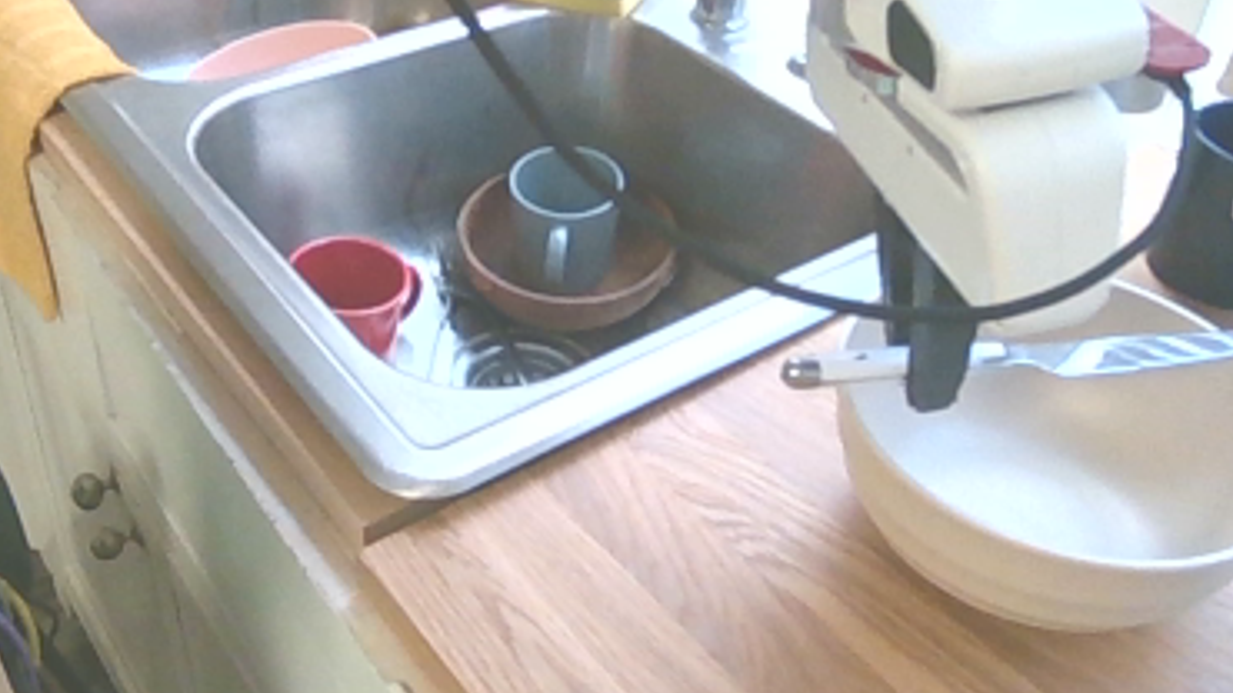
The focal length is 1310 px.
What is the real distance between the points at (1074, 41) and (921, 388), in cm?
19.4
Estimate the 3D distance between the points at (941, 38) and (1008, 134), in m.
0.04
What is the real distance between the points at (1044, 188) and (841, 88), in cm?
14.9
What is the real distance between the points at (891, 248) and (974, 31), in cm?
15.9
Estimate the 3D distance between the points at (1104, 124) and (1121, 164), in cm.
1.3
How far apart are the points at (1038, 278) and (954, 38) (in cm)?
8.1
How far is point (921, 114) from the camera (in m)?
0.46
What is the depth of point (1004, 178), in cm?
39.7
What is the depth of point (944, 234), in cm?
45.3
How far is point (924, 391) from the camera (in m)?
0.54
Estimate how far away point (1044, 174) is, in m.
0.40
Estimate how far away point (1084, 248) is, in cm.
40.7
